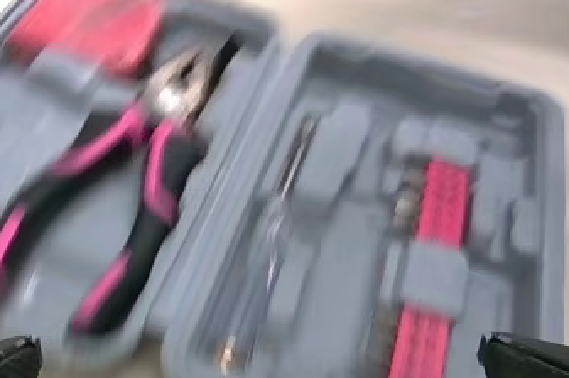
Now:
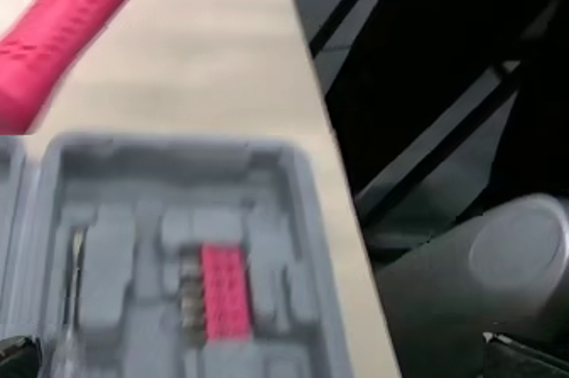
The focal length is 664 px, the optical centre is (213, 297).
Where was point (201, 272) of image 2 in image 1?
[424, 181]
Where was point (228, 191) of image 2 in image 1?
[469, 122]
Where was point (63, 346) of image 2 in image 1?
[274, 204]
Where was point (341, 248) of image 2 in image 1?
out of view
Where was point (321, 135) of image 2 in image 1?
out of view
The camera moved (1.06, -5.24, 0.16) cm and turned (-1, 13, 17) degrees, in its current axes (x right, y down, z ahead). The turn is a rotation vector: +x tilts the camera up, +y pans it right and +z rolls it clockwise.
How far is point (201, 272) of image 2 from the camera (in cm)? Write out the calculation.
Same point in image 1: (424, 181)
Lens distortion: small
Without the rotation = (424, 181) rotated by (1, -13, -17) degrees = (227, 141)
Parallax in y = 141 - 272 = -131 px
Pixels from centre = 141 - 297 = -156 px
Depth = (focal length * move down - pixels from centre * move ahead) / parallax = (664 * (-5.24) - (-156) * 0.16) / (-131) = (-3479.36 - (-24.96)) / (-131) = -3454.4 / (-131) = 26.4 cm
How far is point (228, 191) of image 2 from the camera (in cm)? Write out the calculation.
Same point in image 1: (469, 122)
Lens distortion: small
Without the rotation = (469, 122) rotated by (1, -13, -17) degrees = (250, 76)
Parallax in y = 76 - 191 = -115 px
Pixels from centre = 76 - 297 = -221 px
Depth = (focal length * move down - pixels from centre * move ahead) / parallax = (664 * (-5.24) - (-221) * 0.16) / (-115) = (-3479.36 - (-35.36)) / (-115) = -3444 / (-115) = 29.9 cm
